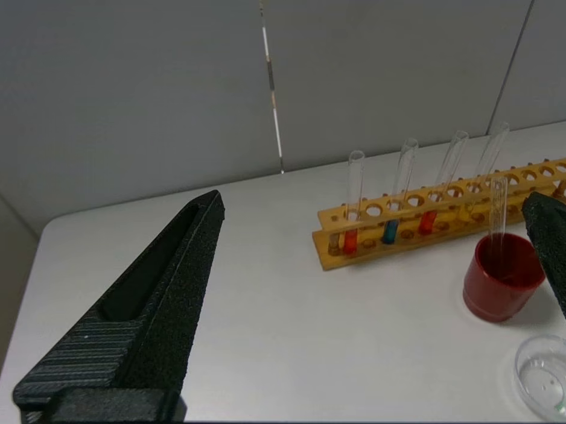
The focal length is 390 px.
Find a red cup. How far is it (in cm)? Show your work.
Pixel: (489, 296)
Endpoints: (489, 320), (519, 237)
Apparent size = √((519 - 489)² + (320 - 237)²) = 88 px
Real size ≈ 10.8 cm
Distance = focal length × real size / apparent size = 390 × 10.8 / 88 = 47.9 cm
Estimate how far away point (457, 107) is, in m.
0.703
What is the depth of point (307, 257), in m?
0.546
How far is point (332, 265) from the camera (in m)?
0.531
